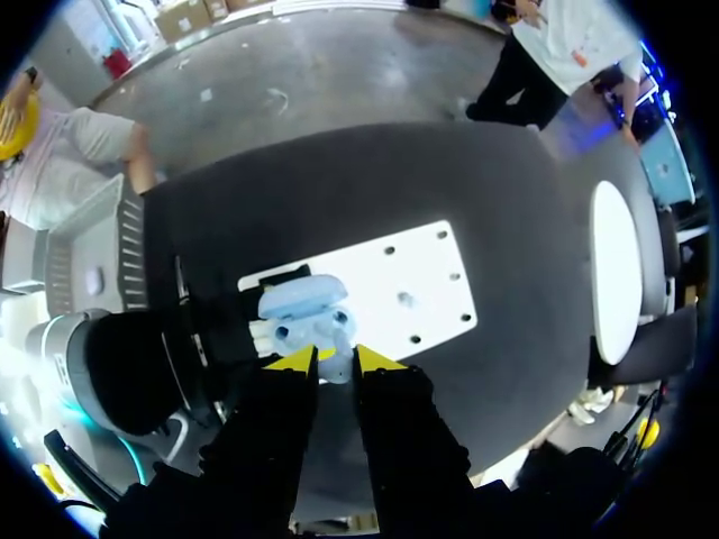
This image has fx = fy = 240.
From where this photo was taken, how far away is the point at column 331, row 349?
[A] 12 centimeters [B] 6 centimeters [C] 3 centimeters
A
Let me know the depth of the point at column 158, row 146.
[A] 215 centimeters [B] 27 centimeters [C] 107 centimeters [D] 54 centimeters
C
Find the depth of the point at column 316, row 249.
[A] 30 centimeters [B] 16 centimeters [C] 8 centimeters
A
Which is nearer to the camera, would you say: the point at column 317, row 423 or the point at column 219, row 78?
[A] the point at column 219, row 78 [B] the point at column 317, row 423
B
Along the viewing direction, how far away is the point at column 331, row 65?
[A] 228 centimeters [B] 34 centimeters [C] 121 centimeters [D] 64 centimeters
C
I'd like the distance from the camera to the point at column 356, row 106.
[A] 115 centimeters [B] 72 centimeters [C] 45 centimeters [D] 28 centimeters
A
